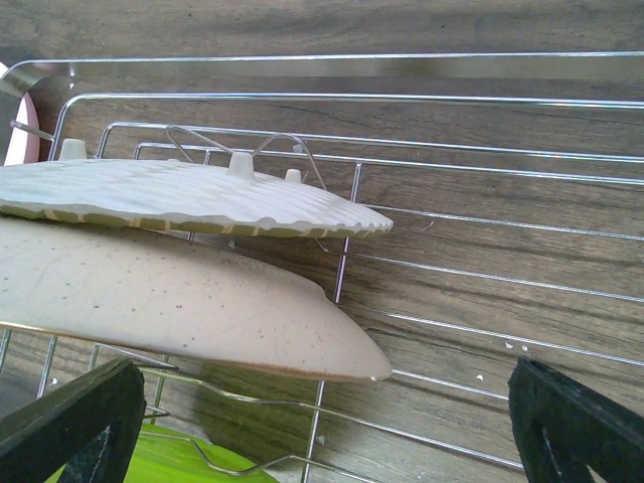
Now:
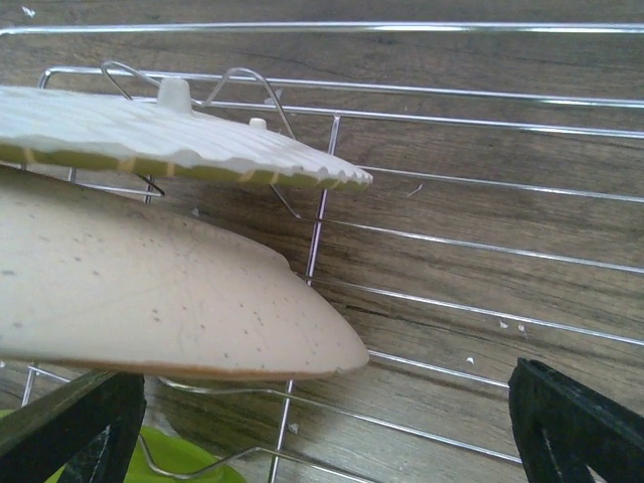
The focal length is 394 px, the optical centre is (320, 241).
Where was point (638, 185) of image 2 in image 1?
[624, 222]
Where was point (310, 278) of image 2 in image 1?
[337, 304]
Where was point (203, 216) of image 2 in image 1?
[238, 248]
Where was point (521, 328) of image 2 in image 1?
[525, 348]
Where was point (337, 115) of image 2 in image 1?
[359, 162]
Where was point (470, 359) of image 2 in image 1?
[479, 377]
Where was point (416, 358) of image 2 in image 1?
[431, 375]
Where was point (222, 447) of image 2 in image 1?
[256, 457]
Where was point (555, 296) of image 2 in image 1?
[554, 320]
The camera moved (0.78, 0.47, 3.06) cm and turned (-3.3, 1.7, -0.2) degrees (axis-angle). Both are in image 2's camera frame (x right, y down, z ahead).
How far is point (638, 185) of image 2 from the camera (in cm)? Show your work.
Same point in image 1: (624, 222)
Lens distortion: small
With the camera's turn undone = (624, 222) rotated by (3.3, -1.7, 0.2) degrees = (607, 201)
Parallax in x = 607 - 638 = -31 px
Pixels from centre = 607 - 320 = 287 px
Depth = (focal length × move right - pixels from centre × move ahead) / parallax = (394 × 0.78 - 287 × 3.06) / (-31) = (307.32 - 878.22) / (-31) = -570.9 / (-31) = 18.4 cm
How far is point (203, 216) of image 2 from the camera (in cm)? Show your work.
Same point in image 1: (238, 248)
Lens distortion: small
With the camera's turn undone = (238, 248) rotated by (3.3, -1.7, 0.2) degrees = (226, 225)
Parallax in x = 226 - 203 = 23 px
Pixels from centre = 226 - 320 = -94 px
Depth = (focal length × move right - pixels from centre × move ahead) / parallax = (394 × 0.78 - (-94) × 3.06) / 23 = (307.32 - (-287.64)) / 23 = 594.96 / 23 = 25.9 cm
